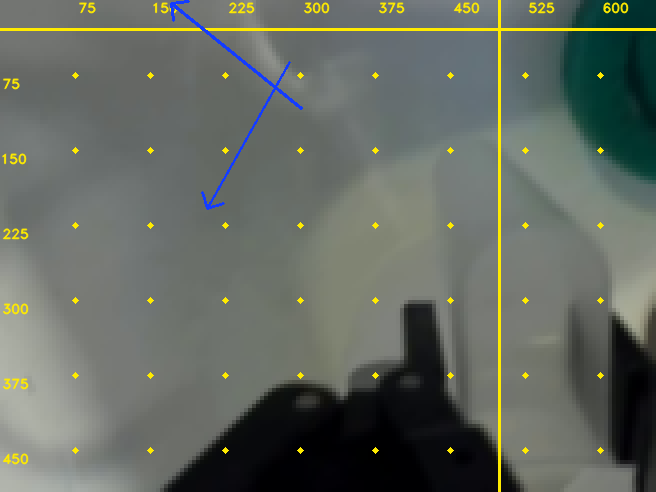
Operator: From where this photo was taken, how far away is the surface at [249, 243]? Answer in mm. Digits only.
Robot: 320
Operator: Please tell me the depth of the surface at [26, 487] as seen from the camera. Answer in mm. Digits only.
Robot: 173
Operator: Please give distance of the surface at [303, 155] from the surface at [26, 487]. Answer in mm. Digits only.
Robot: 204
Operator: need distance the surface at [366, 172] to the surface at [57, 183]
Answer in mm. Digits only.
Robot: 179
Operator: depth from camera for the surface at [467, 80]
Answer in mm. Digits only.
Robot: 323
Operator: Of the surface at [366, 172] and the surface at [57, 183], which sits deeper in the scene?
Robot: surface at [366, 172]
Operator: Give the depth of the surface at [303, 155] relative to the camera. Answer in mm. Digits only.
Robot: 339
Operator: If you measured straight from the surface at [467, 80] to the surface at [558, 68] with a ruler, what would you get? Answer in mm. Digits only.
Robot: 42
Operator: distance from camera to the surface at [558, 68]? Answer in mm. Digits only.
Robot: 317
